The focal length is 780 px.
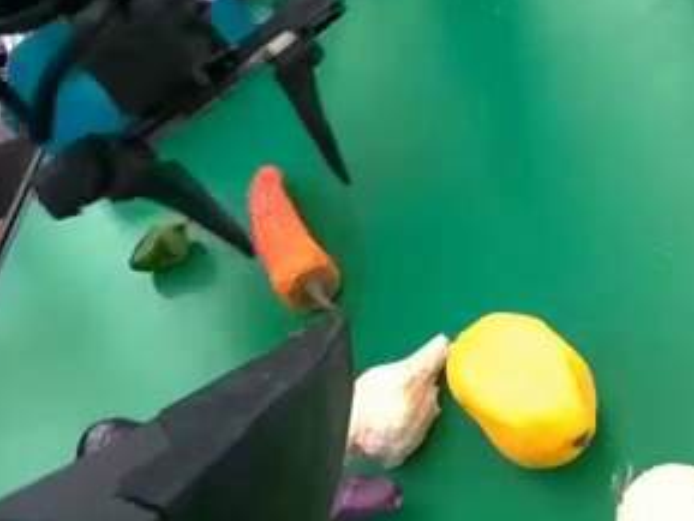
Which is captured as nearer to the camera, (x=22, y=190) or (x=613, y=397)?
(x=613, y=397)

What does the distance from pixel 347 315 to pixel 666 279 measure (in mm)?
165

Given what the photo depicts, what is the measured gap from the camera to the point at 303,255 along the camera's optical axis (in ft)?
1.347

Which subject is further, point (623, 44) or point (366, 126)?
point (366, 126)

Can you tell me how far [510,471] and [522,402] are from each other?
47mm

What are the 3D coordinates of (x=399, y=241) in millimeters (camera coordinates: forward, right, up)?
(429, 30, 11)

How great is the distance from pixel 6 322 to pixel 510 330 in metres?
0.391

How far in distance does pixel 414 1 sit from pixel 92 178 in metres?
0.282

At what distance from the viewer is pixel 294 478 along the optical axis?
88 mm

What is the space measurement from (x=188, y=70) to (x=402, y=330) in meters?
0.168

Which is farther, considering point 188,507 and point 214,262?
point 214,262

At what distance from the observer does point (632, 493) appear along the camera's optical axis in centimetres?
25.4

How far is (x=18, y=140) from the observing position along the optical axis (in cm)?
272.9

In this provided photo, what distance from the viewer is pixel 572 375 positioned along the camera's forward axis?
28.8 cm

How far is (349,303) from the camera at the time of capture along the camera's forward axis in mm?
421

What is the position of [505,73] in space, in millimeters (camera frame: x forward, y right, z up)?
(471, 98, 117)

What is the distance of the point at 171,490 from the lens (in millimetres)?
67

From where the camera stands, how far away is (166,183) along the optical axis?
42.1 centimetres

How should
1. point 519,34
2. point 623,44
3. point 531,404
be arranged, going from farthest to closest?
point 519,34 > point 623,44 > point 531,404

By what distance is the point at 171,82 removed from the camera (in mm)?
403

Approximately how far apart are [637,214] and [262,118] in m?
0.299

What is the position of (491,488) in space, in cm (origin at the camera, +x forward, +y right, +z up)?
(31.8, 5.9, -9.3)

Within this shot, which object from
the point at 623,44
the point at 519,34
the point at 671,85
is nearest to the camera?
the point at 671,85
